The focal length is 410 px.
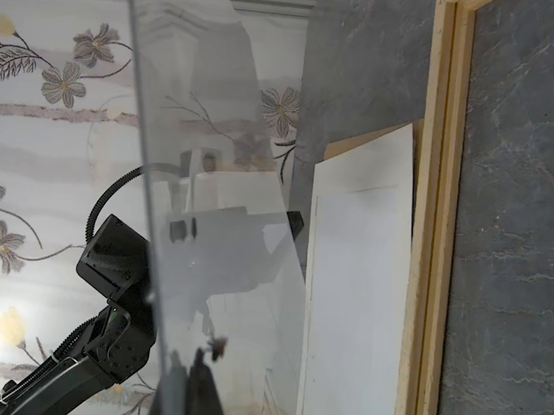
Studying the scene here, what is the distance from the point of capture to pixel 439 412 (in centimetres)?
35.7

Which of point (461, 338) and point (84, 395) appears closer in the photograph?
point (461, 338)

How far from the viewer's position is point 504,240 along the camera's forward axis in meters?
0.299

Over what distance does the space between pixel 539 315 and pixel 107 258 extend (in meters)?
0.349

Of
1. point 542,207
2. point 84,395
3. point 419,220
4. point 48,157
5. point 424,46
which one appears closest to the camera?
point 542,207

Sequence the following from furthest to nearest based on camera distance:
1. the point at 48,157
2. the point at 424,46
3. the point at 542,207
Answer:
1. the point at 48,157
2. the point at 424,46
3. the point at 542,207

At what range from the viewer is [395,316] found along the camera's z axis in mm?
422

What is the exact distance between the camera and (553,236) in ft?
0.868

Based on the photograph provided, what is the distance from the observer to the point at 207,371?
9.5 centimetres

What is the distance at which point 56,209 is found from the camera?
82.1 centimetres

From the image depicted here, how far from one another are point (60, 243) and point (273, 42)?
0.618 metres

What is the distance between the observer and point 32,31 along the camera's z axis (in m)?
0.768

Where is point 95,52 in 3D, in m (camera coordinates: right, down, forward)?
(-0.391, -0.315, 0.803)

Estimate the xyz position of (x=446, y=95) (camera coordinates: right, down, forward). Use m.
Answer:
(0.125, -0.083, 0.345)

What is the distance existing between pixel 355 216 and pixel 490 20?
9.77 inches

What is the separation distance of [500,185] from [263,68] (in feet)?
2.139

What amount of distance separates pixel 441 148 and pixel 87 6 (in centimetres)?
77.6

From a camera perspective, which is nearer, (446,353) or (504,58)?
(504,58)

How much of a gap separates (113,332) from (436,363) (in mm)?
313

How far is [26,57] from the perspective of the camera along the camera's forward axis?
2.531 feet

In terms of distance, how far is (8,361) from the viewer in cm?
82.8

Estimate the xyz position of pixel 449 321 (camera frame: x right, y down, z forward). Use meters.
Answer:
(0.120, 0.076, 0.351)

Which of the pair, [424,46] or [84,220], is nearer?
[424,46]
